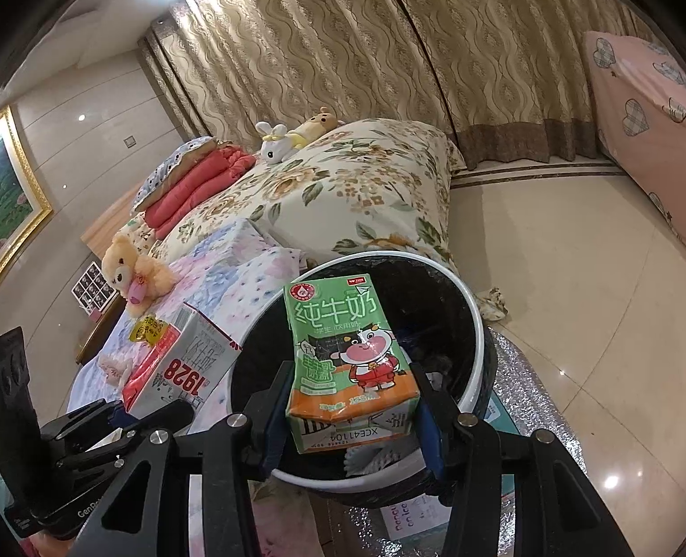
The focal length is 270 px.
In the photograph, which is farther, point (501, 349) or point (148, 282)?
point (148, 282)

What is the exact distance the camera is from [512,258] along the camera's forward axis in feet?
2.710

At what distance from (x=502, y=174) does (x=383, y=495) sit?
1.582 m

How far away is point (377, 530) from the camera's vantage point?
252mm

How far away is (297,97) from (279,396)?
1842 millimetres

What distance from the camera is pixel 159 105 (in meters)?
1.593

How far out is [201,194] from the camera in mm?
1121

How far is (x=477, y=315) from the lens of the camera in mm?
161

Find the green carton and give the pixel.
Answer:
(347, 364)

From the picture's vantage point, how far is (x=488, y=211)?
107.5 centimetres

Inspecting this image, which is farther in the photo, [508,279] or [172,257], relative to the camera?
[172,257]

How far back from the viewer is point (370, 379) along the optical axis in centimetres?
9.5

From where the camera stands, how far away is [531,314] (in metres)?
0.647

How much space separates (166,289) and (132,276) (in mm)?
98

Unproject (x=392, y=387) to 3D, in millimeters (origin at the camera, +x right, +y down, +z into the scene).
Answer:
(18, 39, 91)

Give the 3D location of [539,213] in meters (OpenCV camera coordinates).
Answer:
(0.828, -0.291, 0.928)

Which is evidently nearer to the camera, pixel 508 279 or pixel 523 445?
pixel 523 445

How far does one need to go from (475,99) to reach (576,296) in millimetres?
1205
